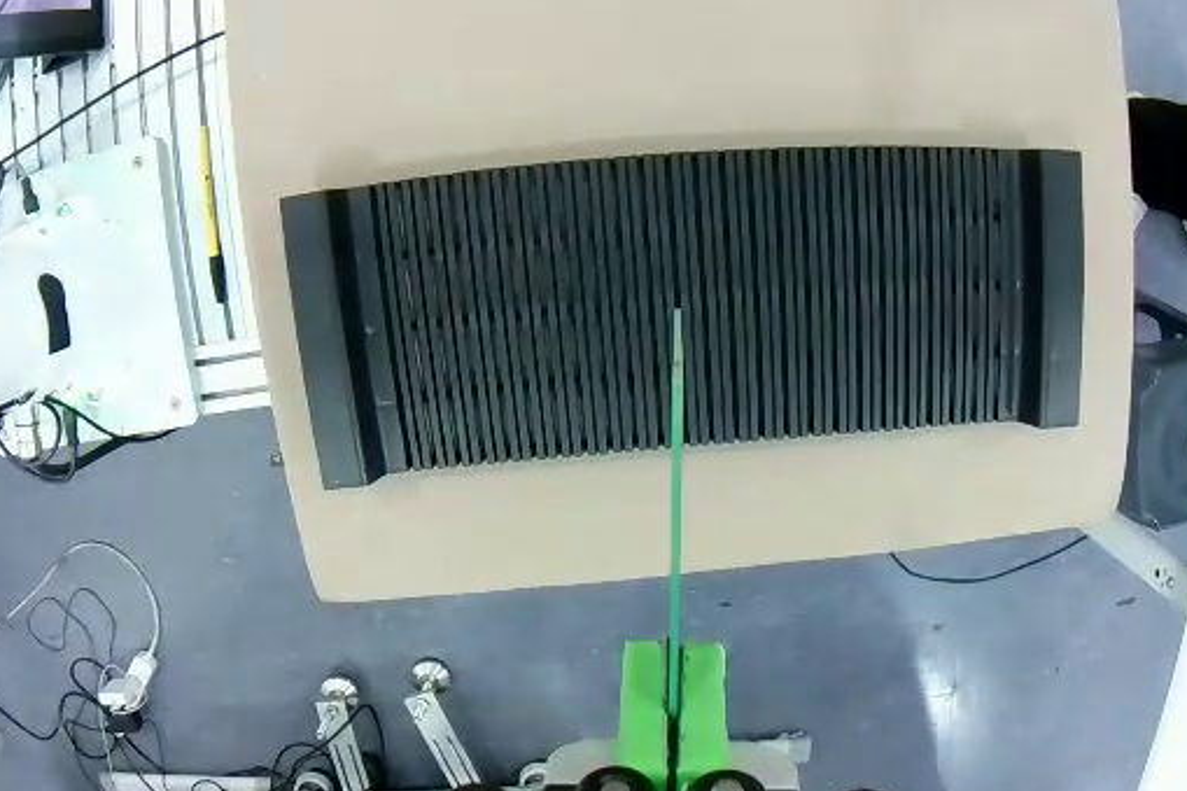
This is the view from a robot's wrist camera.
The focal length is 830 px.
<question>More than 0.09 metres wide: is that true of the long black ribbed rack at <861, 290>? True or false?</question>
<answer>True</answer>
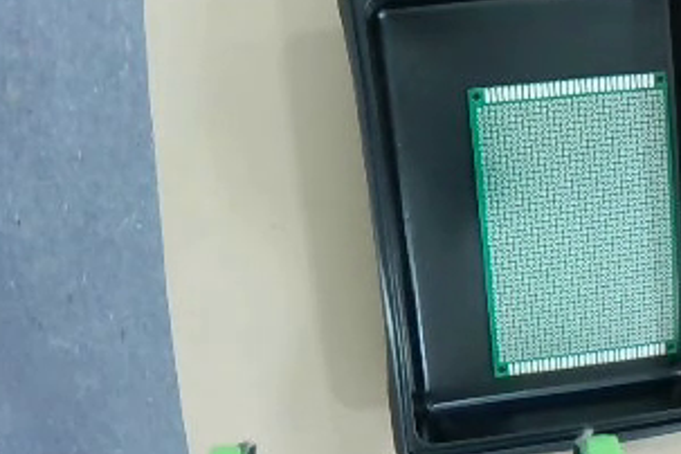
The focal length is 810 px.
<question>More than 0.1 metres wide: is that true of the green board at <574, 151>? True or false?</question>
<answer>False</answer>
